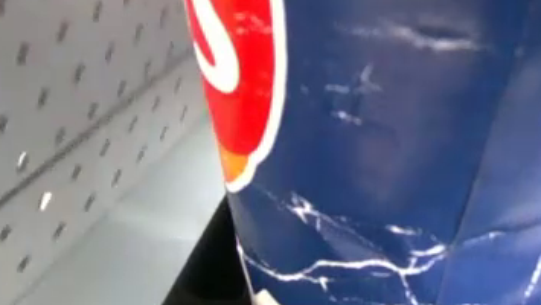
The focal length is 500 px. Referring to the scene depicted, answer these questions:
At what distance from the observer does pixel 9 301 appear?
0.946ft

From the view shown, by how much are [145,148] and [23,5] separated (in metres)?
0.134

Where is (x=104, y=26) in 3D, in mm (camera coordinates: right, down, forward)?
(-85, -66, 278)

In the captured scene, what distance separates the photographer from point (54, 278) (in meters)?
0.306

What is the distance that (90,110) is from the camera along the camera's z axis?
0.961ft

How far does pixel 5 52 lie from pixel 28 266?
123mm

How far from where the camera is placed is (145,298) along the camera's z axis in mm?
295

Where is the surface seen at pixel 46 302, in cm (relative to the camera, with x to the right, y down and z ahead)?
(-12.4, 8.5, 29.5)

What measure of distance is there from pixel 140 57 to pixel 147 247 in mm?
117

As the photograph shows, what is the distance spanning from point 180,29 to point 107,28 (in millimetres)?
67

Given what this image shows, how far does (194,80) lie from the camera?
37.1cm

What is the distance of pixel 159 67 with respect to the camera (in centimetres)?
33.1

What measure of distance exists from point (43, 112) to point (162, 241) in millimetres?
107

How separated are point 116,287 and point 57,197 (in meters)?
0.061

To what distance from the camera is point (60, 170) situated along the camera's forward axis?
11.43 inches

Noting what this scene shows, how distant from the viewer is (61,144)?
0.284 meters

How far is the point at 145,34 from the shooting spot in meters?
0.310

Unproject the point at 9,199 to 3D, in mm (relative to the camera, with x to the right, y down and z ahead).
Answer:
(-130, 24, 271)
